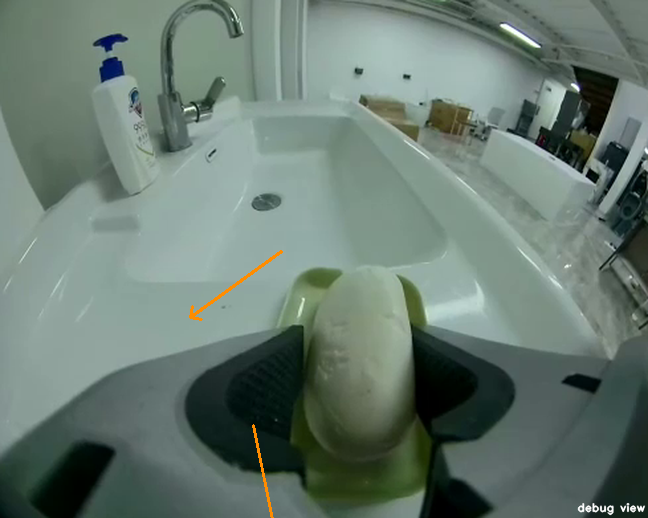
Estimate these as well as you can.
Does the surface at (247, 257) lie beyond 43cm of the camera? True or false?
false

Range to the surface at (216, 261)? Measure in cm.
32.9

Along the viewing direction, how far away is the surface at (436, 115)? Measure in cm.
332.7

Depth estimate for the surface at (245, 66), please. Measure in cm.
93.9

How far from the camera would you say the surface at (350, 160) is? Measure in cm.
47.6

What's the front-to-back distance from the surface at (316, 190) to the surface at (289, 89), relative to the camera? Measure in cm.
148.6

